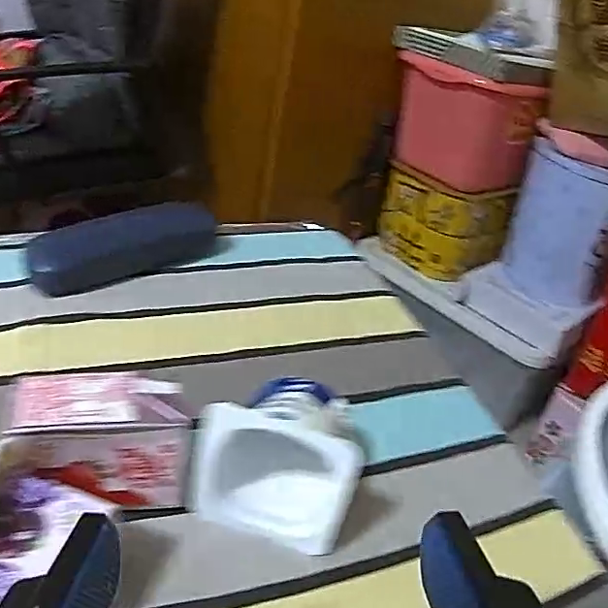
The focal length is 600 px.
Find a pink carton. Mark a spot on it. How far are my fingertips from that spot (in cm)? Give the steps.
Where the fingertips would meet: at (267, 526), depth ~ 13.1 cm
Pink carton: at (112, 434), depth ~ 22.4 cm
Ahead = object depth - fingertip depth = 22.4 - 13.1 = 9.3 cm
Right of the fingertips ~ -6.0 cm
Down from the fingertips ~ -1.0 cm
Distance = sqrt(ahead**2 + right**2 + down**2) = sqrt(9.3**2 + (-6.0)**2 + (-1.0)**2) = 11.1 cm
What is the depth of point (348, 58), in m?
0.853
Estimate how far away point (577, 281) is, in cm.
89.1
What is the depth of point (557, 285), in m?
0.908
